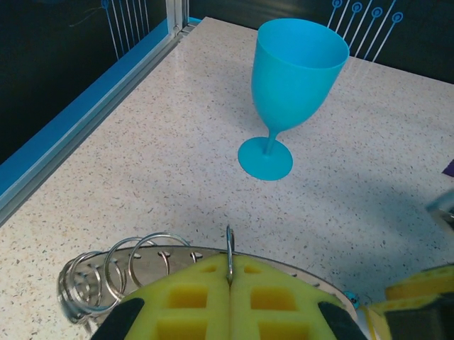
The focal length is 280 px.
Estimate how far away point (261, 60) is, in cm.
24.0
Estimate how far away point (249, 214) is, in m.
0.32
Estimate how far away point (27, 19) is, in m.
0.32
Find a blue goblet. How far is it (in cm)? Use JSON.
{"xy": [301, 56], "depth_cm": 27.8}
